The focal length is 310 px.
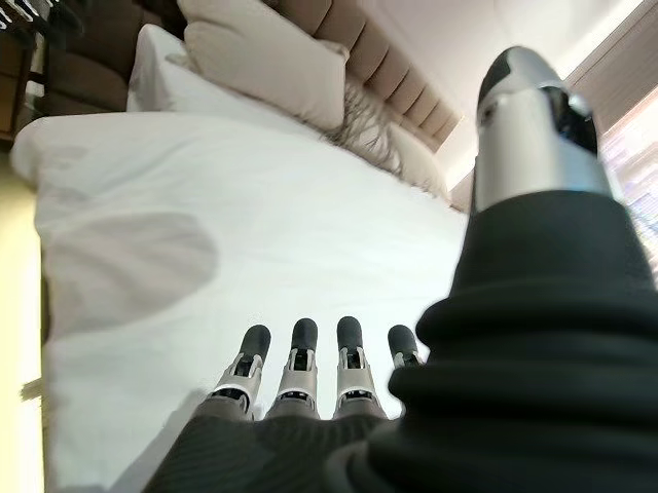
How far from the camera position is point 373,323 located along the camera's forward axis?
1.124ft

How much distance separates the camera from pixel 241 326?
0.964ft

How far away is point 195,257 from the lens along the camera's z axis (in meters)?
0.330

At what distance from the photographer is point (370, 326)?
33.7cm

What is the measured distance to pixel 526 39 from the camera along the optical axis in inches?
68.30

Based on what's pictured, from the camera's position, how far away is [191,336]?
0.284 metres

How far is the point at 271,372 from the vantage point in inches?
10.79

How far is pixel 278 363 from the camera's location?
0.280m

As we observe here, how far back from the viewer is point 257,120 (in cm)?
83.4
